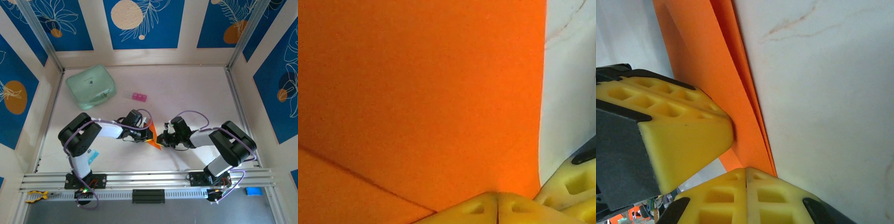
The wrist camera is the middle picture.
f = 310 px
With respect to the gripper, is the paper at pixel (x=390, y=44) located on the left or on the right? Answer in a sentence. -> The side of the gripper that the paper at pixel (x=390, y=44) is on is the left.
